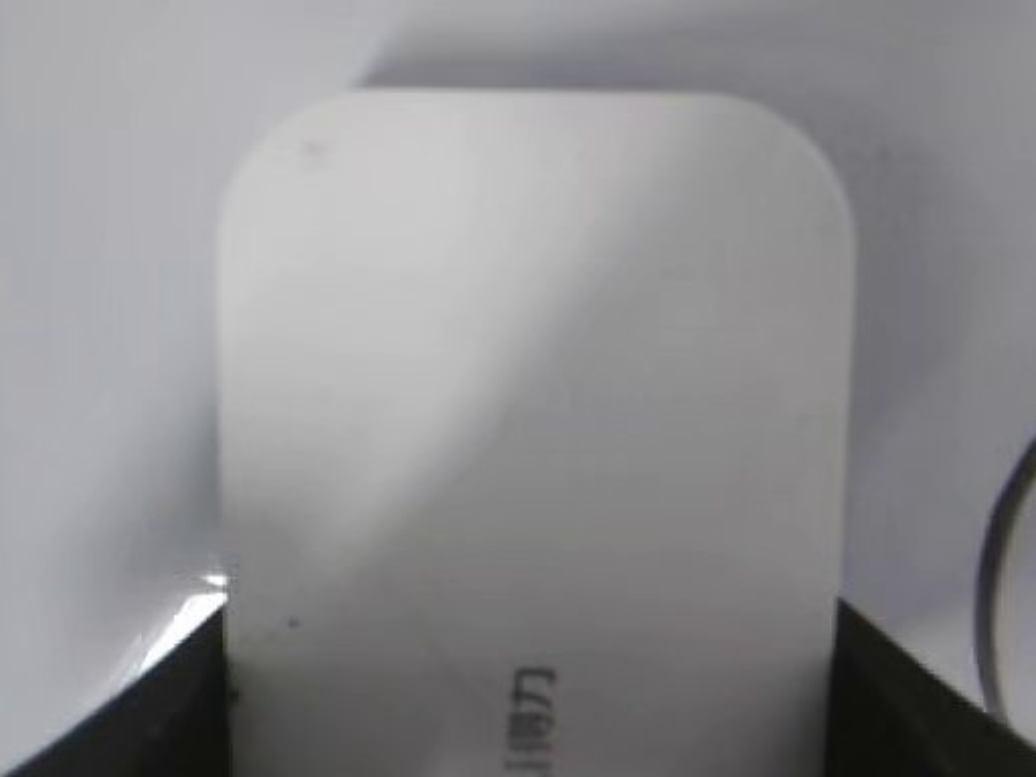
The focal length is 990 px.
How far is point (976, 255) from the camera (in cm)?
13.9
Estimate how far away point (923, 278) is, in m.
0.140
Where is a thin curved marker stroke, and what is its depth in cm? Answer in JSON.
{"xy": [1000, 525], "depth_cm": 14.7}
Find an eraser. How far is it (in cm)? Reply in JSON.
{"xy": [531, 446], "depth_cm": 9.8}
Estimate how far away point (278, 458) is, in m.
0.098
